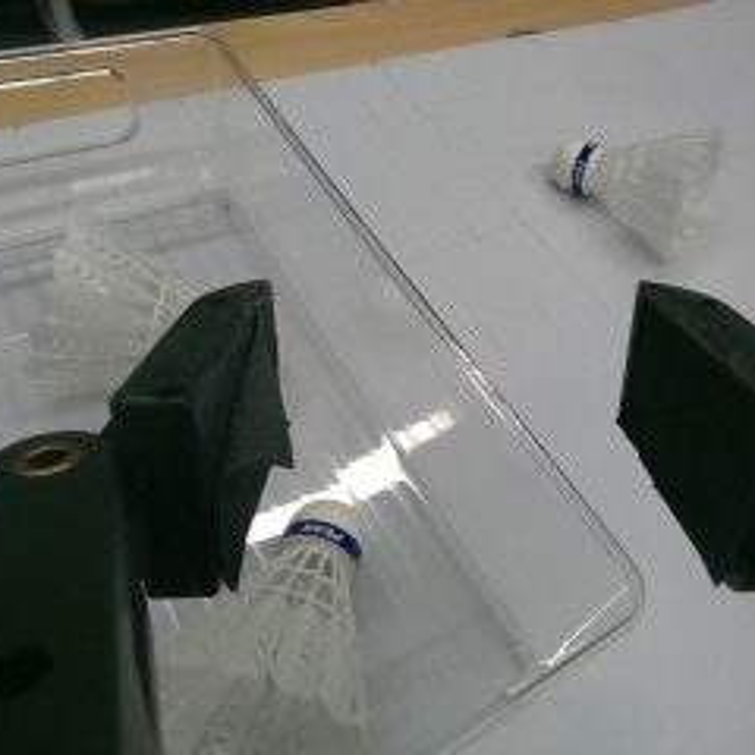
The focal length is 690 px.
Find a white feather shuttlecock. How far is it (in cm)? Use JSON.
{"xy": [111, 297], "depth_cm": 20.8}
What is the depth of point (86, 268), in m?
0.205
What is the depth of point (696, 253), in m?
0.354
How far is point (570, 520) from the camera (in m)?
0.168
